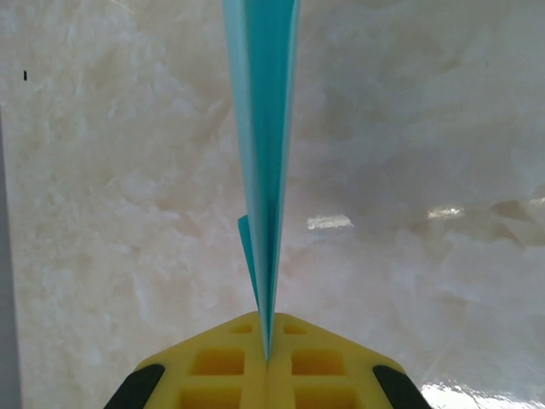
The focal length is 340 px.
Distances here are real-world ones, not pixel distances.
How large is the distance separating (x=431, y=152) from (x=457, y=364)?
0.099 m

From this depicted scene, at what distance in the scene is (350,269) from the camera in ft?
0.591

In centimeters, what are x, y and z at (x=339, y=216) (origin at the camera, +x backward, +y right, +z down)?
(-18.3, 3.9, 0.5)

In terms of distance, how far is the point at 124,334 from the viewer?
0.289 meters

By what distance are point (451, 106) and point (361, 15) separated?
0.067 meters

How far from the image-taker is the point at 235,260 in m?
0.222

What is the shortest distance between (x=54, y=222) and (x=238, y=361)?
0.353 metres

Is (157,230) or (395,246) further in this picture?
(157,230)

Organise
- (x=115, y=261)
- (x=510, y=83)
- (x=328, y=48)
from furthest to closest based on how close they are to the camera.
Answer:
1. (x=115, y=261)
2. (x=328, y=48)
3. (x=510, y=83)

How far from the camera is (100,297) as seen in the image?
307mm

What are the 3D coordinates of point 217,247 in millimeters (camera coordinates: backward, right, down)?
(-230, -34, 27)

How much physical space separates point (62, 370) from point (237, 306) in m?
0.256

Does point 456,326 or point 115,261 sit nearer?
point 456,326

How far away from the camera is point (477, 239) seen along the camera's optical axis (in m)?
0.149

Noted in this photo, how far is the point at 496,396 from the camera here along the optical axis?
0.146 metres

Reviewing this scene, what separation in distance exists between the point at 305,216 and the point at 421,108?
0.267 ft

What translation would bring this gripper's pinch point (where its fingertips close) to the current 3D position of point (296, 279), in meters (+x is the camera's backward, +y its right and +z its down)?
(-0.104, 0.017, 0.008)

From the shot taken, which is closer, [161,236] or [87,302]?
[161,236]

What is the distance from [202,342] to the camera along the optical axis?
2.87 inches

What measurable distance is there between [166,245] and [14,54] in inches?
12.86

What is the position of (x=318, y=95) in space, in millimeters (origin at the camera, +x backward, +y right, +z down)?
(-187, 28, -63)

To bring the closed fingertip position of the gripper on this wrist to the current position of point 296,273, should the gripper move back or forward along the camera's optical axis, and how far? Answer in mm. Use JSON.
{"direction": "forward", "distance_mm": 104}

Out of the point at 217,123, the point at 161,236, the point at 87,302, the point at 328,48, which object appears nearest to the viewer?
the point at 328,48

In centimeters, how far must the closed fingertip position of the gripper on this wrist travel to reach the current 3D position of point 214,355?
2.6

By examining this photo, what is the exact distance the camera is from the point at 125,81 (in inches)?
10.91

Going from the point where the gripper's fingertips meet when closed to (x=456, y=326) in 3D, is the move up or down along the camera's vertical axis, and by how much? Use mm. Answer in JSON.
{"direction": "down", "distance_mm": 21}

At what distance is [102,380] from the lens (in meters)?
0.309
